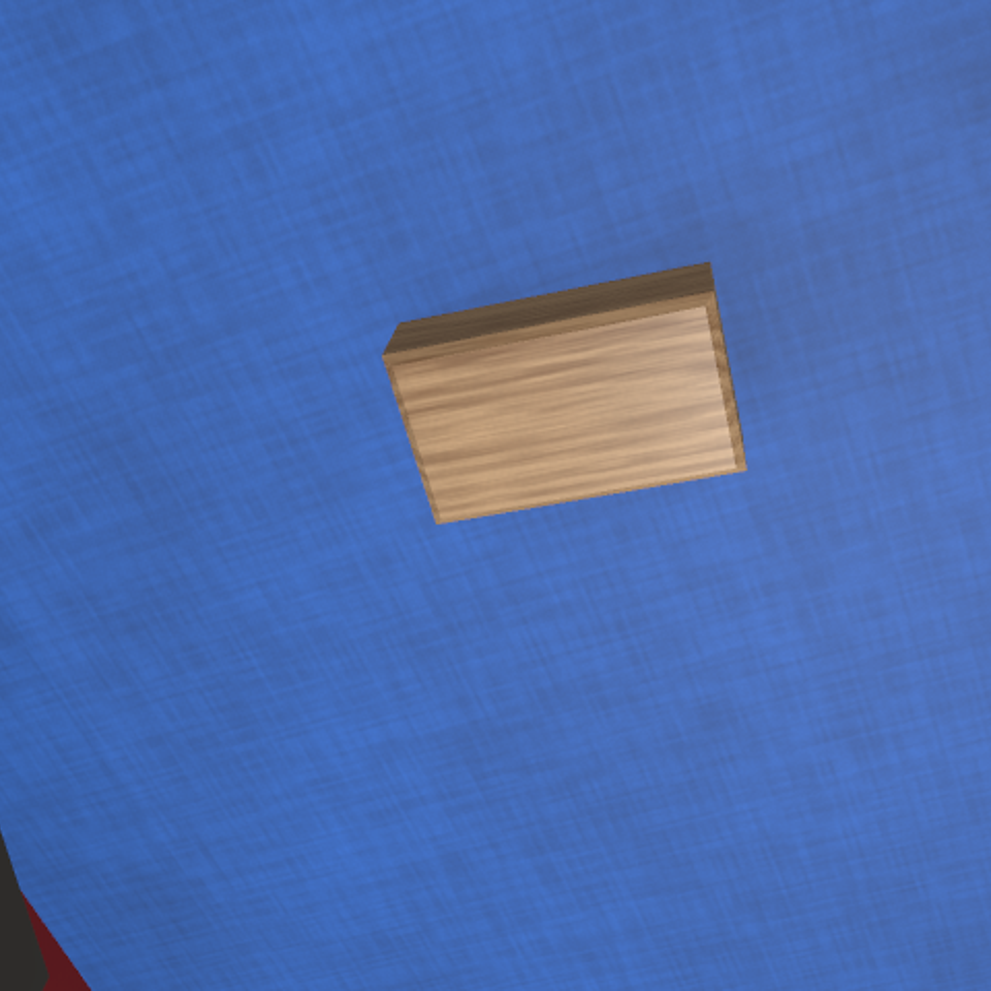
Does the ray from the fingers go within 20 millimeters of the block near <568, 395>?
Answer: yes
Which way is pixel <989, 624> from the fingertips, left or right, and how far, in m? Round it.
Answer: 0.07 meters right
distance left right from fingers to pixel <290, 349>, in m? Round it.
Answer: 0.04 meters left
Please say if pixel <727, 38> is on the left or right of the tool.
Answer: right
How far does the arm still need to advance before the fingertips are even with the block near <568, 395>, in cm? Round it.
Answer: about 9 centimeters
